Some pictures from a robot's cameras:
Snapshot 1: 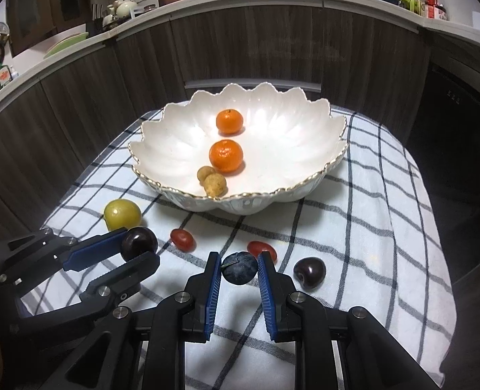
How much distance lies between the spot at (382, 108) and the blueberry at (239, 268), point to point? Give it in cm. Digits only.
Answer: 84
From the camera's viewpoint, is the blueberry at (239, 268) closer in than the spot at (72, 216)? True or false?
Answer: True.
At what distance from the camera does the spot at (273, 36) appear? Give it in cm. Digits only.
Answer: 57
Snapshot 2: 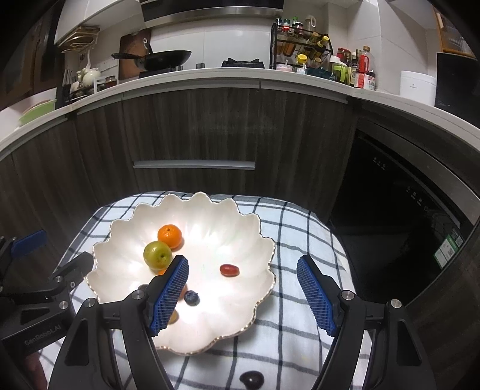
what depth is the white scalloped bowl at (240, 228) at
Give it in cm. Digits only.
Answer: 31
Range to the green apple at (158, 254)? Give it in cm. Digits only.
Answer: 25
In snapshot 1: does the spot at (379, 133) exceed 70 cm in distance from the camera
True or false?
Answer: False.
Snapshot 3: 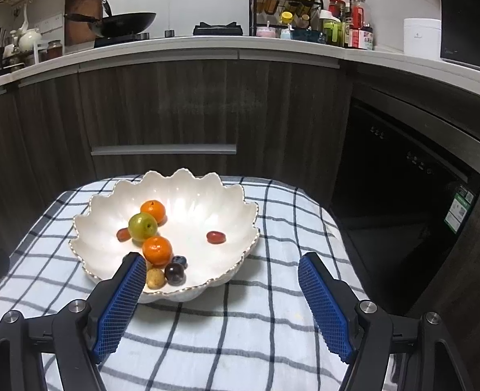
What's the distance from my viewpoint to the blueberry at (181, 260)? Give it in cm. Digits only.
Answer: 34
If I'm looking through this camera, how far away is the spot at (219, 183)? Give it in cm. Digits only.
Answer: 45
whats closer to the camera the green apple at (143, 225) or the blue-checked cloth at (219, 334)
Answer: blue-checked cloth
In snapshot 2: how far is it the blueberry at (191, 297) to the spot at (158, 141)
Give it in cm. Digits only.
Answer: 69
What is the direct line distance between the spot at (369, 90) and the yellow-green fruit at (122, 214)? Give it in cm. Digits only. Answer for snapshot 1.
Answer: 83
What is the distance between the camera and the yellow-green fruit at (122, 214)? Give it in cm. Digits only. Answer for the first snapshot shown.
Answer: 20
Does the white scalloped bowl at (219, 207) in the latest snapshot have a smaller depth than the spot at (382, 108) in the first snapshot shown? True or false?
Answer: True.
